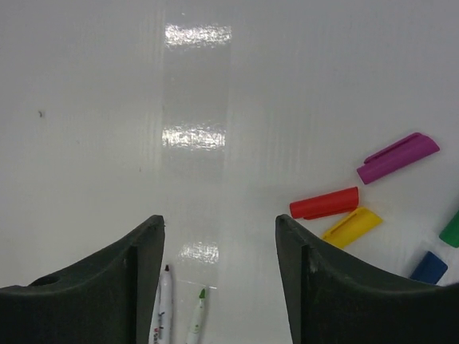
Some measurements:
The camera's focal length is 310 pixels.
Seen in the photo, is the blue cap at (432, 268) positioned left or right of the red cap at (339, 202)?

Right

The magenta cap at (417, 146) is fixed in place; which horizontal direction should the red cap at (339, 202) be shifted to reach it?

Right

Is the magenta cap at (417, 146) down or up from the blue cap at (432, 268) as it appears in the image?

Up

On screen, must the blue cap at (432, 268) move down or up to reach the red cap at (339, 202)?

Up

